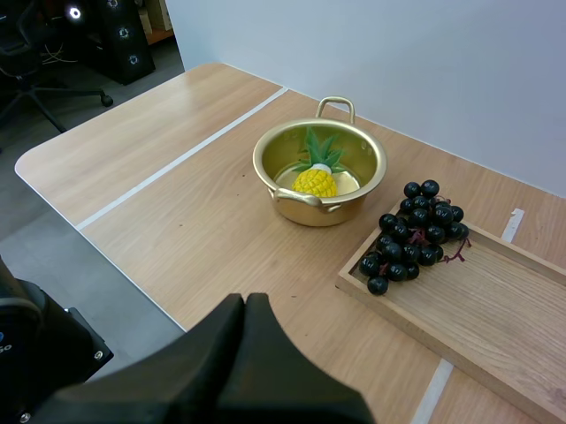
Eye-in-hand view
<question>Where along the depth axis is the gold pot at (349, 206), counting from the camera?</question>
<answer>41.0 centimeters</answer>
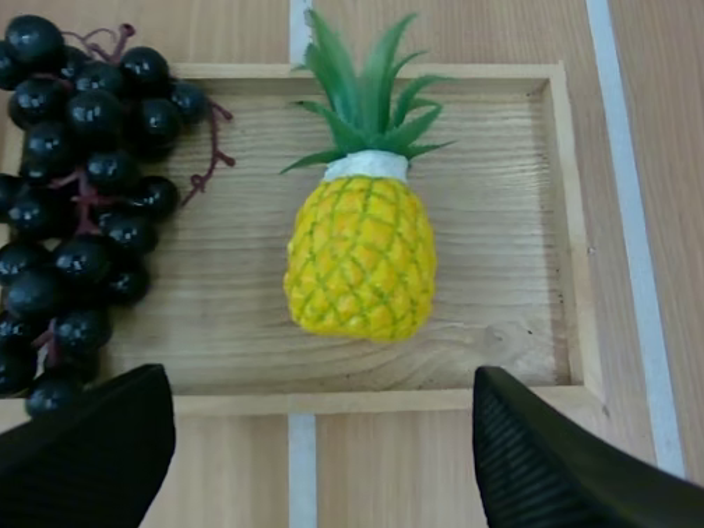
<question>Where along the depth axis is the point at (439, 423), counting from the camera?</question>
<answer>24.6 centimeters</answer>
